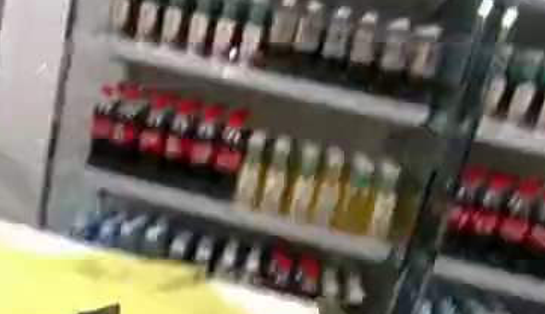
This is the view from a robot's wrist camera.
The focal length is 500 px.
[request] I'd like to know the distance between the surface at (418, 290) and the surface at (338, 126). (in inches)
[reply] 18.4
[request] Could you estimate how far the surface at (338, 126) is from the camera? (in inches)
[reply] 54.3
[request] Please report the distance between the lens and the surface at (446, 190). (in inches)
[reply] 49.0
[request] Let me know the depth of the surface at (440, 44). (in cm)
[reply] 132.0
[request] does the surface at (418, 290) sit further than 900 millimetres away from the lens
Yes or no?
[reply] yes
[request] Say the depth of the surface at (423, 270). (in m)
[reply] 1.271
